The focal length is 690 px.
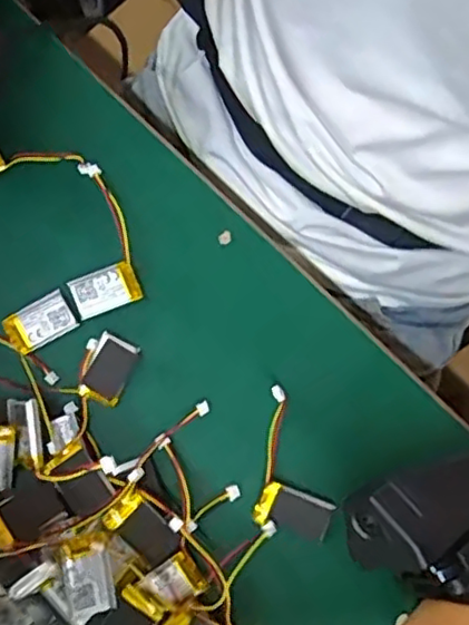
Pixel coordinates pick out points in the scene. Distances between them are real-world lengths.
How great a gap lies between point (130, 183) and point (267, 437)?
0.463ft

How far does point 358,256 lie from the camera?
0.46m

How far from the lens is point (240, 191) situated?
451mm

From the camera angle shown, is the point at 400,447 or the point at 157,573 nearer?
the point at 157,573

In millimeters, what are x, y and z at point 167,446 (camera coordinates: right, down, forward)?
(-32, 62, 316)

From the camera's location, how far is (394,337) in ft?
1.64

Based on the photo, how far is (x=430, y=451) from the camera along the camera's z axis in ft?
1.10

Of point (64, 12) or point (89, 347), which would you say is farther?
point (64, 12)

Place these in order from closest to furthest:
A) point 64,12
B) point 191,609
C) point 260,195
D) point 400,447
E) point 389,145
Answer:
point 191,609 < point 400,447 < point 389,145 < point 260,195 < point 64,12

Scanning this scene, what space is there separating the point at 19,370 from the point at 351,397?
159 mm

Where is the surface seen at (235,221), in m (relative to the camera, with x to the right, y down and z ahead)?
(-0.001, -0.046, 0.353)

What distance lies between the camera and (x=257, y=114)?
16.45 inches

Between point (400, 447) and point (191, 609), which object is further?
point (400, 447)

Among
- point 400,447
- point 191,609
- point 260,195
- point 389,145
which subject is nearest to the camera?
point 191,609

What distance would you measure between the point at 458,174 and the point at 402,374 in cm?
12.2

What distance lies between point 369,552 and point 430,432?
0.289ft

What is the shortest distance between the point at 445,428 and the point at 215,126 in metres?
0.24

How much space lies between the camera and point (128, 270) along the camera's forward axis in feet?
1.09

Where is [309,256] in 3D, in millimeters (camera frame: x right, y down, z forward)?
(47, -37, 468)

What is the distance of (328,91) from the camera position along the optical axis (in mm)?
374

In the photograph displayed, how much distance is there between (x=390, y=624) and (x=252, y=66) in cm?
30.1

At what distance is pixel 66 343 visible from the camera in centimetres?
32.1

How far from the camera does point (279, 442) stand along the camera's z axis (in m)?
0.33
